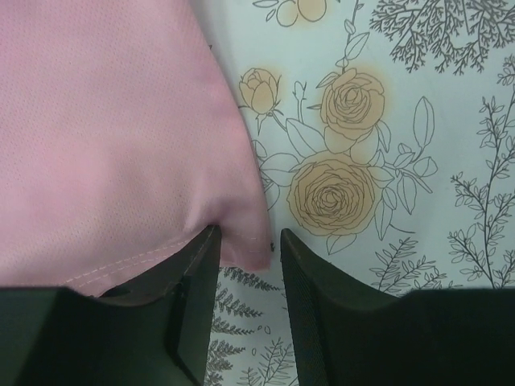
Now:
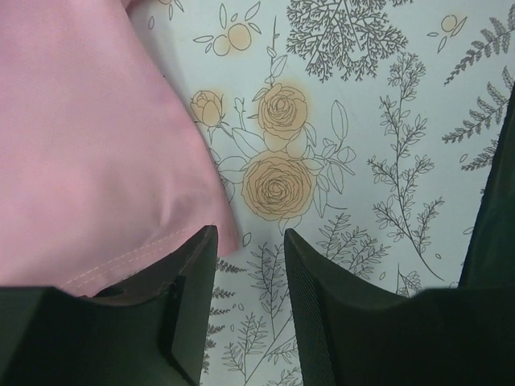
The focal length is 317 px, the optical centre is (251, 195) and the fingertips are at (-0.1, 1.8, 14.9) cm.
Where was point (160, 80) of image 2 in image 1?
[206, 53]
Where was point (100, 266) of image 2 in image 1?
[108, 266]
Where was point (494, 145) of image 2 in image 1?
out of view
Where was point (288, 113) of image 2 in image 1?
[359, 107]
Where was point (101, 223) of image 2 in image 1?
[114, 219]
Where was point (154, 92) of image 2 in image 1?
[197, 67]
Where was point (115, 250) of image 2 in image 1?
[127, 250]
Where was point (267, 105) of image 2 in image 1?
[334, 95]
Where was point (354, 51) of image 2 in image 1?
[459, 34]
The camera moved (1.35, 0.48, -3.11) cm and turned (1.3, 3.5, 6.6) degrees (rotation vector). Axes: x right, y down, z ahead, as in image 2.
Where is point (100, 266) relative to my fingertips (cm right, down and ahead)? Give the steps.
Match in image 1: (108, 266)
Lens distortion: small
Without the rotation = (108, 266) rotated by (-1.3, -3.5, -6.6) degrees = (93, 294)
Shift in y = 294 − 266 = 28 px
Pixels from centre = 294 − 195 = 99 px
Depth = (focal length × move down − pixels from centre × move ahead) / shift = (317 × 0.48 − 99 × (-3.11)) / 28 = (152.16 − (-307.89)) / 28 = 460.05 / 28 = 16.4 cm
Right of the camera = (x − centre x) × depth / focal length = (100 − 251) × 16.4 / 317 = -7.8 cm
Down from the camera = (y − centre y) × depth / focal length = (266 − 195) × 16.4 / 317 = 3.7 cm
From the fingertips = (right, down, depth) − fingertips = (-7.8, 3.7, 16.4) − (-0.1, 1.8, 14.9) = (-7.7, 1.9, 1.5) cm
If I closed now, would that point be between the fingertips? no
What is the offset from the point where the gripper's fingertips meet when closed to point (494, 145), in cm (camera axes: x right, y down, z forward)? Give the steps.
Match in image 1: out of view, so can't triangulate
Depth by eye ≈ 16.5 cm
Right of the camera ≈ 12.9 cm
Down from the camera ≈ -2.7 cm
From the fingertips = (right, down, depth) − fingertips = (12.9, -2.7, 16.5) − (-0.1, 1.8, 14.9) = (13.0, -4.5, 1.6) cm
If I closed now, would that point be between the fingertips? no
